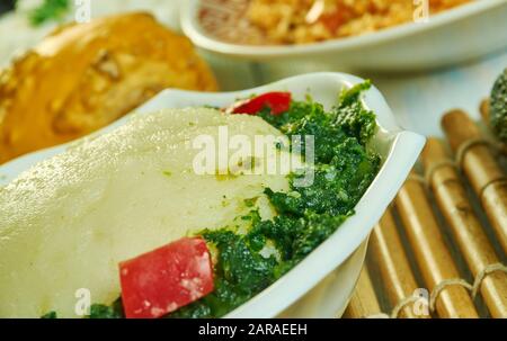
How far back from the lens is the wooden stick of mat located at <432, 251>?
Around 40 cm
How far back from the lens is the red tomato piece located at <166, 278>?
Around 31 cm
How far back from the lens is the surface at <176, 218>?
Around 33 cm
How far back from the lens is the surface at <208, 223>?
Around 33 cm
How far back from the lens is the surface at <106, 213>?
Around 33 cm
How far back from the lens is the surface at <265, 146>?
Around 35 cm
